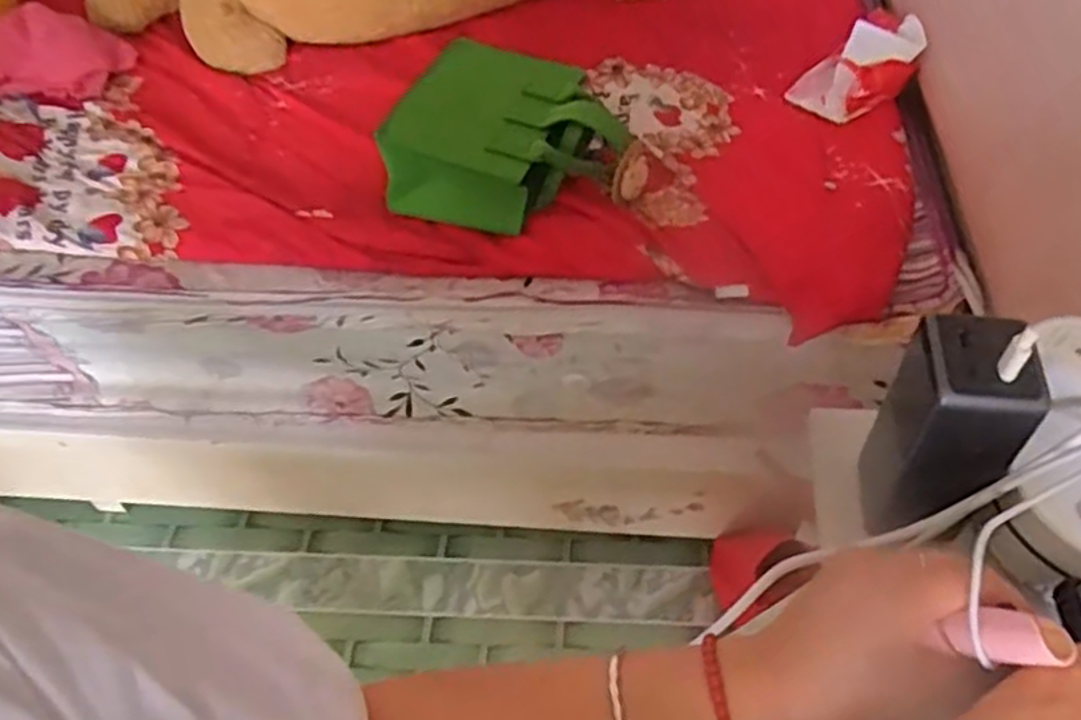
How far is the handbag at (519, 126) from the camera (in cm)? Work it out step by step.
Edge pixels: (375, 137), (633, 137)
True size ≈ 30.2 cm
Size in pixels = 633 − 375 = 258 px
Focal length ≈ 820 px
Distance = focal length × true size ÷ size in pixels = 820 × 30.2 ÷ 258 = 96.0 cm
